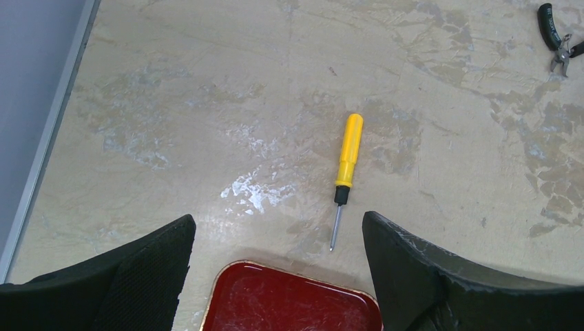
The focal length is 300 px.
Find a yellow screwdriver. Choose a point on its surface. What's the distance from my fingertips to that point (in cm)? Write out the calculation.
Where the fingertips would meet: pixel (280, 218), depth ~ 14.8 cm
Yellow screwdriver: pixel (349, 151), depth ~ 31.3 cm
Forward = object depth - fingertip depth = 31.3 - 14.8 = 16.5 cm
Right of the fingertips ~ 6.4 cm
Down from the fingertips ~ -4.3 cm
Distance = sqrt(forward**2 + right**2 + down**2) = sqrt(16.5**2 + 6.4**2 + (-4.3)**2) = 18.2 cm
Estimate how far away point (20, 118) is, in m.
0.315
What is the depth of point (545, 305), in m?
0.045
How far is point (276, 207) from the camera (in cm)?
31.4
